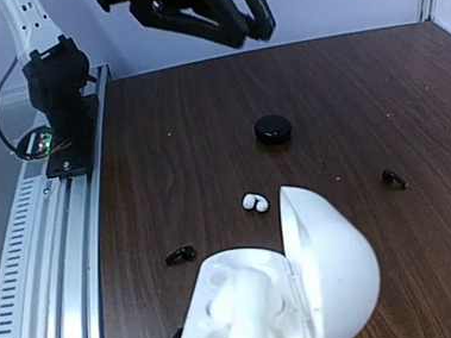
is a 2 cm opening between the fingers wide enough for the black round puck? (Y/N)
N
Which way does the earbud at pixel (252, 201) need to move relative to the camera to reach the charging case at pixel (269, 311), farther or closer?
Closer
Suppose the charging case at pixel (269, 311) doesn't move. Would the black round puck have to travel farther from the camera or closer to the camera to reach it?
Closer
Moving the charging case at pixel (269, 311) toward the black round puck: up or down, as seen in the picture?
Up
